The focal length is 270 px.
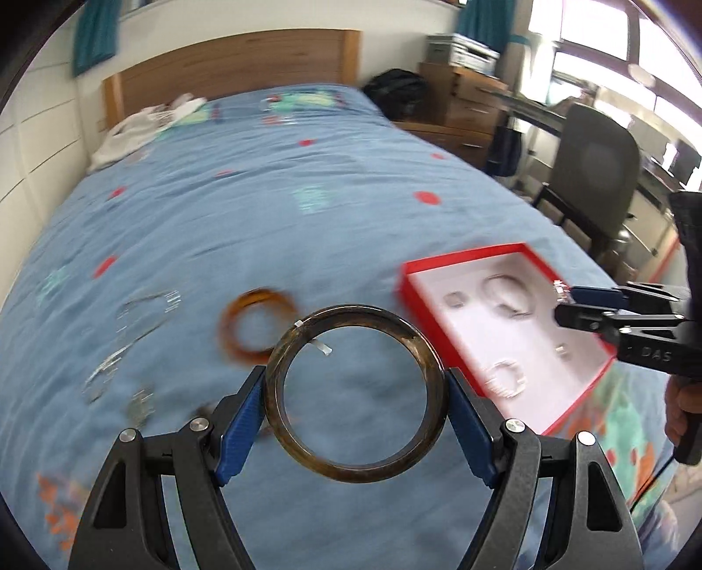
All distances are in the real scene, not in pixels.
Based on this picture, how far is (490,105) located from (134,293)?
1.935 m

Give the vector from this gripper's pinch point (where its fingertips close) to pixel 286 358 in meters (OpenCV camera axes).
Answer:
(-0.028, -0.010, -0.025)

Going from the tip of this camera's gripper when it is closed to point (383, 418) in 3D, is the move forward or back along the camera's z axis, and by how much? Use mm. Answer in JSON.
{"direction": "forward", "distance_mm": 61}

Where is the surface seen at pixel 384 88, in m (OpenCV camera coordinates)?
(0.162, -1.206, 1.205)

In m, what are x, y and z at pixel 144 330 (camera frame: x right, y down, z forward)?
(-0.225, 0.034, 0.220)

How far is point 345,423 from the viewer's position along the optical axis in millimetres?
188

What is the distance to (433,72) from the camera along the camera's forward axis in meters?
1.207

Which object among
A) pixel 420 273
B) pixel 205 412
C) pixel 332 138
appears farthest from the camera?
pixel 332 138

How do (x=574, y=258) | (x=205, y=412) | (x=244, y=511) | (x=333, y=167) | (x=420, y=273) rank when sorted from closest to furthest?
(x=244, y=511) → (x=205, y=412) → (x=420, y=273) → (x=574, y=258) → (x=333, y=167)

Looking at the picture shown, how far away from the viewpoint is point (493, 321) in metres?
0.270

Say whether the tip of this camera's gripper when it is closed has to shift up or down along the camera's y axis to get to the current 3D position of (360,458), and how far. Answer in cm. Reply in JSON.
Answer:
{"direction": "down", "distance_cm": 8.0}

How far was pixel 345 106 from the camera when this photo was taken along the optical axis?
985 millimetres

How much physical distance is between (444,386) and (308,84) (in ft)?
4.844

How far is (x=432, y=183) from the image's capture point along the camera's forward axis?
496mm

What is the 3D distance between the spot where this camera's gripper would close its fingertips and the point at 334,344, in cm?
10.2

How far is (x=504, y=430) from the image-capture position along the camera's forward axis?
64 millimetres

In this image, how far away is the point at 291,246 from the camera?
31.8 cm

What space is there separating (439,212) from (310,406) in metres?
0.351

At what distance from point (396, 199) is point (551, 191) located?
3.053 ft

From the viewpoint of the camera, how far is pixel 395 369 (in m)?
0.218

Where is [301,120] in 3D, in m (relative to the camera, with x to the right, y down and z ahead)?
(-0.200, -0.646, 0.815)

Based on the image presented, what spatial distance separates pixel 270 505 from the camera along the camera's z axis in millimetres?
144

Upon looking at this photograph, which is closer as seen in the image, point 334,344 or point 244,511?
point 244,511

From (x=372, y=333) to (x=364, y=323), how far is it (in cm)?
12.4

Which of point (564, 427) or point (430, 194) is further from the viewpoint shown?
point (430, 194)

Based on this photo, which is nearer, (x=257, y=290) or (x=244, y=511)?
(x=244, y=511)

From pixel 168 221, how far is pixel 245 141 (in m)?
0.432
